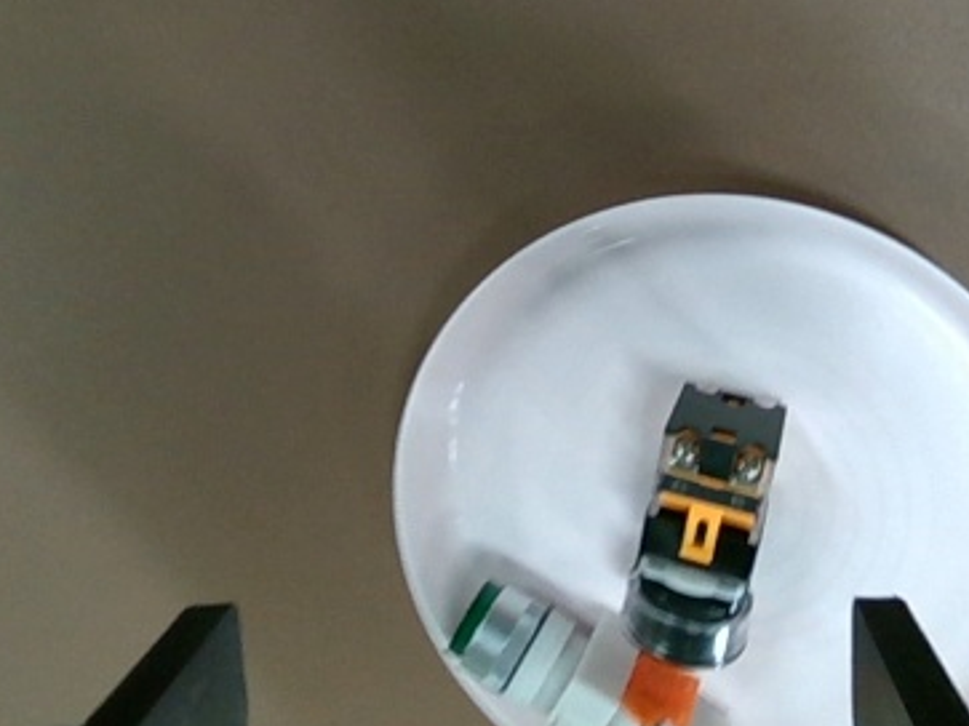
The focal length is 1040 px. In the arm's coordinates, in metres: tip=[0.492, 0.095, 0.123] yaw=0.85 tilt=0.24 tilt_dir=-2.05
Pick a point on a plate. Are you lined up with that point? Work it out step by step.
Plate: pixel (924, 489)
Where the gripper would land: (672, 390)
Gap right in the picture ≈ 0.066 m
Gap up in the picture ≈ -0.025 m
Picture right, in the arm's axes = (cos(yaw), sin(yaw)) = (cos(0.85), sin(0.85)) = (0.660, 0.751)
Picture up, in the arm's axes = (-sin(yaw), cos(yaw)) = (-0.751, 0.660)
Move = gap right · picture right + gap up · picture up = 0.066 · (0.660, 0.751) + (-0.025) · (-0.751, 0.660) = (0.062, 0.033) m
Target = tip + move = (0.492, 0.095) + (0.062, 0.033) = (0.554, 0.128) m
Length of the move = √(0.062² + 0.033²) = 0.070 m
Lined up (within 0.02 m)? 0.070 ≥ 0.02, so no
